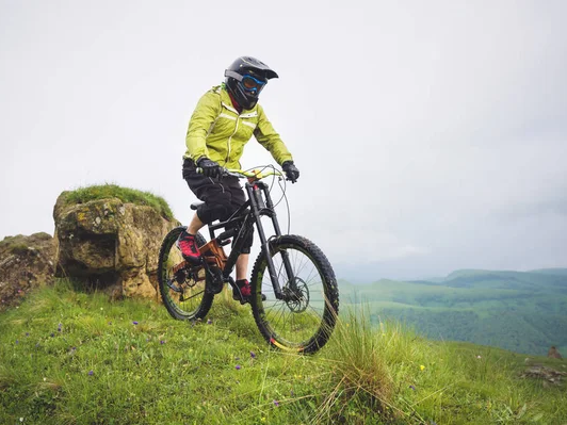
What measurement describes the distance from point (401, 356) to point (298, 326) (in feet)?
4.09

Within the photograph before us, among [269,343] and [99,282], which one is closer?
[269,343]

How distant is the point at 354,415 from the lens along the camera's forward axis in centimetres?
299

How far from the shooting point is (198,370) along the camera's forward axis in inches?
165

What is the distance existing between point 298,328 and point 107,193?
5954 millimetres

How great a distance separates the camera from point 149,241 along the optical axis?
8493 millimetres

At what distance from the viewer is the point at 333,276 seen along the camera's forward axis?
4.14 meters

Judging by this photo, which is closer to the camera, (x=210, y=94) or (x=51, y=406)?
(x=51, y=406)

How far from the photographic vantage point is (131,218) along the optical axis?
26.7 feet

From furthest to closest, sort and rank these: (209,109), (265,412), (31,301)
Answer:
(31,301), (209,109), (265,412)

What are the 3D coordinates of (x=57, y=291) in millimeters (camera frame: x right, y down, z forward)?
(-4821, 1675, 7868)

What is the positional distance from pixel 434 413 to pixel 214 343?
2.75 metres

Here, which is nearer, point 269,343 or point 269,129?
point 269,343

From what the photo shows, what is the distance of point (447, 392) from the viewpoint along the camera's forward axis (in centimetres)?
399

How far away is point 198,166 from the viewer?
188 inches

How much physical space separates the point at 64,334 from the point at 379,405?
466cm

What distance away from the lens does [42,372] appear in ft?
14.4

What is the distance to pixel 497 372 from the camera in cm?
535

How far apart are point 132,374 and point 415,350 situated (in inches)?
136

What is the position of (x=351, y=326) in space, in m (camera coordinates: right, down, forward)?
(0.61, 1.03, 3.41)

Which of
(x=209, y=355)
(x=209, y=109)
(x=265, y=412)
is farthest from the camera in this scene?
(x=209, y=109)

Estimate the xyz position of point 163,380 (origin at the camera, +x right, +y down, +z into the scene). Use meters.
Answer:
(-1.27, 1.78, 3.93)

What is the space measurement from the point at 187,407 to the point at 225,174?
266 cm
